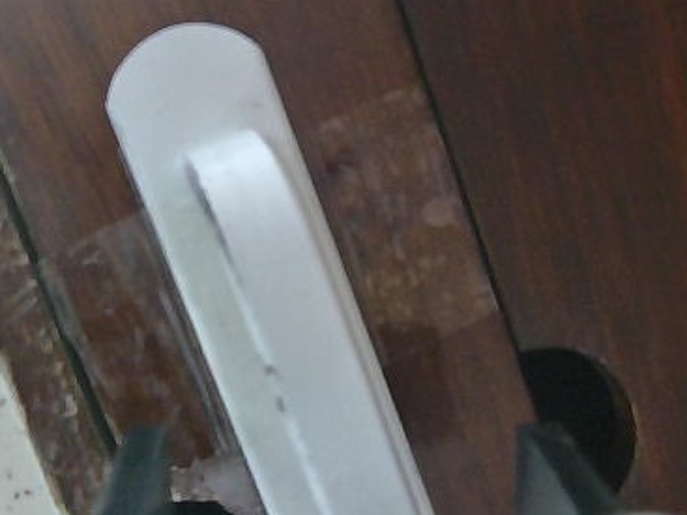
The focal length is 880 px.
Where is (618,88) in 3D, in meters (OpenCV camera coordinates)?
(0.054, -0.033, 0.177)

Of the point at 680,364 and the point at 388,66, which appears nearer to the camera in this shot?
the point at 388,66

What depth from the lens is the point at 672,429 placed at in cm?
18.8

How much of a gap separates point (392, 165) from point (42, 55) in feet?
0.22

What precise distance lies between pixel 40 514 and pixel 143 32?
3.68 inches

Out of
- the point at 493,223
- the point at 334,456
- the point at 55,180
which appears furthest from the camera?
the point at 493,223

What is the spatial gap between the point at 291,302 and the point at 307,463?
0.03 metres

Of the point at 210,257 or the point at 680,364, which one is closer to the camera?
the point at 210,257

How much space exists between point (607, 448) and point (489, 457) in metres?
0.03

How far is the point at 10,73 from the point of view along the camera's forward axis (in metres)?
0.15

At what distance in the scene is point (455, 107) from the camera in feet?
0.56

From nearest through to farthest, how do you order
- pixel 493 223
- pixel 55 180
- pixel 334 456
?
pixel 334 456
pixel 55 180
pixel 493 223

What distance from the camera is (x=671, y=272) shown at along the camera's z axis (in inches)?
7.23

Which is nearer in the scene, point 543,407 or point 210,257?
point 210,257

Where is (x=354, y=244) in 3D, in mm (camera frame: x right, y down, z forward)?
(2, -3, 168)

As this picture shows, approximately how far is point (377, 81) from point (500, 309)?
0.170 feet

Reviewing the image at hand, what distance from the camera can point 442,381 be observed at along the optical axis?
175mm

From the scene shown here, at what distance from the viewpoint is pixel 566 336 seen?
0.18 meters

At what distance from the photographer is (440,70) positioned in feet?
0.55

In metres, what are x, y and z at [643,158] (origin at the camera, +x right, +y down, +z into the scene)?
(0.060, -0.020, 0.180)

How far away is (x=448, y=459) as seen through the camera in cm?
17.7

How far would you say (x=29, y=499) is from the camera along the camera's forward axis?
16.6 centimetres
